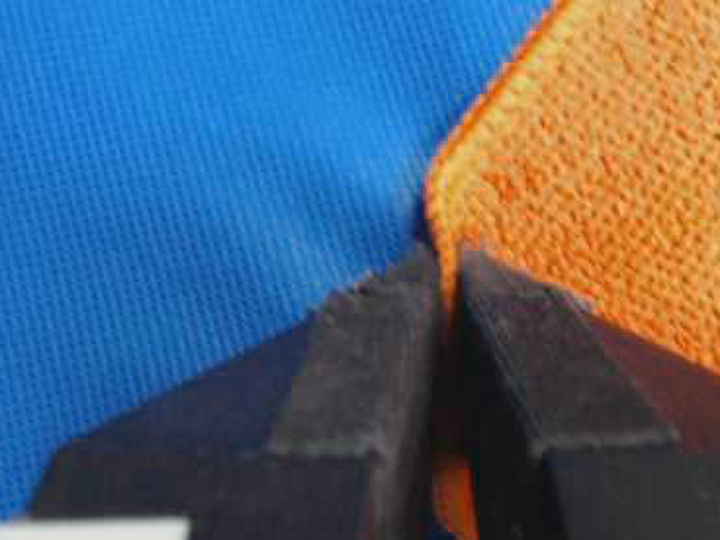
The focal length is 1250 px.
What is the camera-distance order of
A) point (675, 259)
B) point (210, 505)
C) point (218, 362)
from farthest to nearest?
point (675, 259), point (218, 362), point (210, 505)

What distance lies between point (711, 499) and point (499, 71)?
8.3 centimetres

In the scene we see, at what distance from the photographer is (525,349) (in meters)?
0.112

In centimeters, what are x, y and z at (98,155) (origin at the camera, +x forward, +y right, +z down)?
(16.3, -3.4, -1.5)

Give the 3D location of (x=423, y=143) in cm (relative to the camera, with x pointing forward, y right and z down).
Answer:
(16.1, 0.8, -1.6)

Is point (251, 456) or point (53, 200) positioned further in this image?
point (53, 200)

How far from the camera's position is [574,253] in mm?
150

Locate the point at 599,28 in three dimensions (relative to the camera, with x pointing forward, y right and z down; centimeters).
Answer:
(15.6, 3.0, -3.0)

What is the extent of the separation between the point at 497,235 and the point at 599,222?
0.012m

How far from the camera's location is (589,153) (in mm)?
151

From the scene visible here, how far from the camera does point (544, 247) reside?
5.92 inches

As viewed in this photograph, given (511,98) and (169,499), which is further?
(511,98)

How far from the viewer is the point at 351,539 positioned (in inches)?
3.22

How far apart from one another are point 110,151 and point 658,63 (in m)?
0.071

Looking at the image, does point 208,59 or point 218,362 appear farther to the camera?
point 208,59

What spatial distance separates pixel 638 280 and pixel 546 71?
0.094 ft

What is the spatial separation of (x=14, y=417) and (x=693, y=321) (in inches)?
3.33

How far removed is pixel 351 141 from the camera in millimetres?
161

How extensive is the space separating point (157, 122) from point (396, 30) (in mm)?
34

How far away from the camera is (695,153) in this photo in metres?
0.151

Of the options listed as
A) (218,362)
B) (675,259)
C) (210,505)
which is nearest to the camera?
(210,505)

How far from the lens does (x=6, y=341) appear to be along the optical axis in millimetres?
159

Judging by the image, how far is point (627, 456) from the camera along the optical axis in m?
0.093
